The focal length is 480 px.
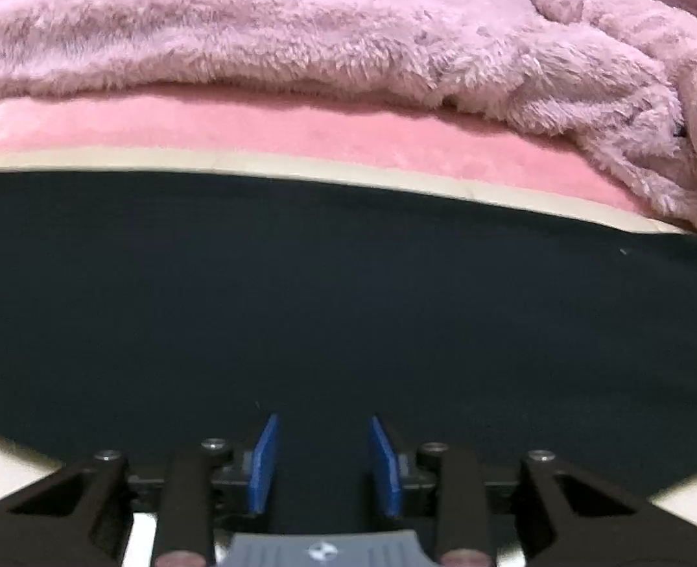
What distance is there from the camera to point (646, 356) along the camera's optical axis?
24.7 centimetres

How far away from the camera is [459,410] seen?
0.688ft

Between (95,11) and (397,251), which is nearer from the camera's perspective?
(397,251)

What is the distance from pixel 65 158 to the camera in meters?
0.334

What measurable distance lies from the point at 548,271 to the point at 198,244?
21.2 cm

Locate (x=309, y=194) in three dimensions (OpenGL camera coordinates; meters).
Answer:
(-0.025, 0.057, -0.307)

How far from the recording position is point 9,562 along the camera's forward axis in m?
0.045

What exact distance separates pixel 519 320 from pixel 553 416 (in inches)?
2.40

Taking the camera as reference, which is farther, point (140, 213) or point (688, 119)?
point (688, 119)

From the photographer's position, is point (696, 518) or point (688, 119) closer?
point (696, 518)

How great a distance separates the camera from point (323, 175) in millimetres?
353

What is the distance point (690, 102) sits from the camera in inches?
13.36

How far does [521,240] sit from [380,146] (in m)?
0.152

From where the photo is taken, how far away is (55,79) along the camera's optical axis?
365 millimetres

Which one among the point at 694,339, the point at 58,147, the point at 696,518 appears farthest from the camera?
the point at 58,147

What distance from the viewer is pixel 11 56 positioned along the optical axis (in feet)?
1.157

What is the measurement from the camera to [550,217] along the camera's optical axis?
0.324 metres

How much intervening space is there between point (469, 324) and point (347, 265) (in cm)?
7.3

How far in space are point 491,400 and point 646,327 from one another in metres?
0.134

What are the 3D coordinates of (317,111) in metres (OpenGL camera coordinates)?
(-0.026, 0.149, -0.403)

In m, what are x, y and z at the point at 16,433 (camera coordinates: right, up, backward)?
(-0.148, -0.065, -0.172)

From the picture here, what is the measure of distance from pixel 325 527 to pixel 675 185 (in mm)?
434

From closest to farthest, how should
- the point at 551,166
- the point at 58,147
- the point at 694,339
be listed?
the point at 694,339 → the point at 58,147 → the point at 551,166
